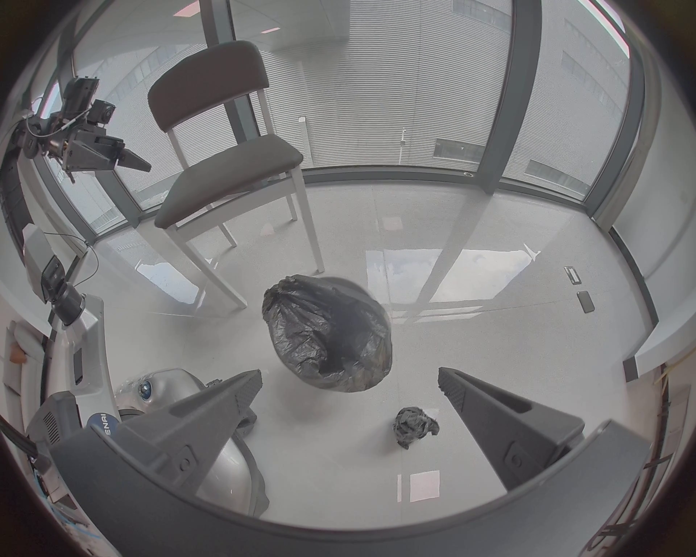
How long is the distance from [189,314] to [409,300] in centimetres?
90.9

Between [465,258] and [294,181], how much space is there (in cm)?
72.5

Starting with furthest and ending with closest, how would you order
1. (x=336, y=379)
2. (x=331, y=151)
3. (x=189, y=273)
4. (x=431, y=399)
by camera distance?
(x=331, y=151)
(x=189, y=273)
(x=431, y=399)
(x=336, y=379)

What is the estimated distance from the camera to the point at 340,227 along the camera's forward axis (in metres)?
0.87

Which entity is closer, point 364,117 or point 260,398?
point 260,398

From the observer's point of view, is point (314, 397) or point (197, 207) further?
point (314, 397)

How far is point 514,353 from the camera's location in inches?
19.46

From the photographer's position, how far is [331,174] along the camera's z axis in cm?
105.1

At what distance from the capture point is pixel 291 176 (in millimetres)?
408

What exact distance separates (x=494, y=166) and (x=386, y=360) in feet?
4.30

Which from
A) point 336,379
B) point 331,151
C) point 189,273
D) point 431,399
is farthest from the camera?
point 331,151

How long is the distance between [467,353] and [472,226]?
2.121ft

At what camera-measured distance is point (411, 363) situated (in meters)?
0.53

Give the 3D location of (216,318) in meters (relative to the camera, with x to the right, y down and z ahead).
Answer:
(-0.518, 0.154, 0.642)

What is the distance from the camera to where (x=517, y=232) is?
0.80 meters

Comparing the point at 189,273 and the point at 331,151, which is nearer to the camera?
the point at 189,273

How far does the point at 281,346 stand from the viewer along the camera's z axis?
1.108 ft

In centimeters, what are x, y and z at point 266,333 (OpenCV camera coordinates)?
(-28.4, 18.6, 60.9)

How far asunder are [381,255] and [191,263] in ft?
3.19

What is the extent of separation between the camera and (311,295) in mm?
385

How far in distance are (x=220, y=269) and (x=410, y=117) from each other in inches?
50.86

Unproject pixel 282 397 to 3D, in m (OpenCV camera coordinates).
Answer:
(-0.197, 0.355, 0.492)

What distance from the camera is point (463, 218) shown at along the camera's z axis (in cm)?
87.0
